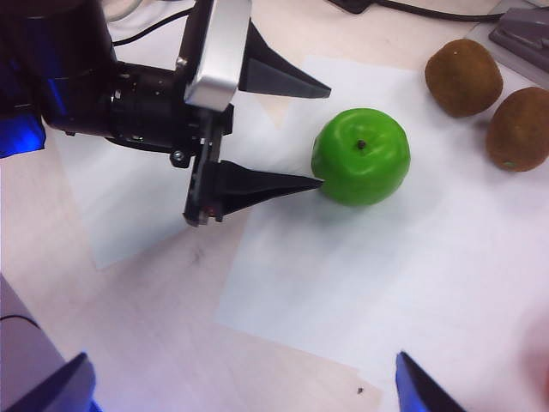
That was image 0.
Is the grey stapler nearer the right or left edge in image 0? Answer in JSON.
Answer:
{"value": "right"}
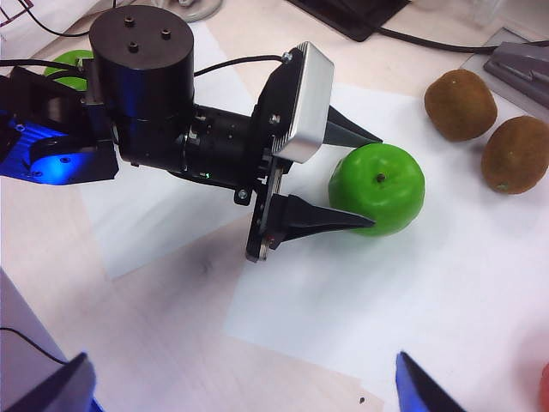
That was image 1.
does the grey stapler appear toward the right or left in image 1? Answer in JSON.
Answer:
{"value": "right"}
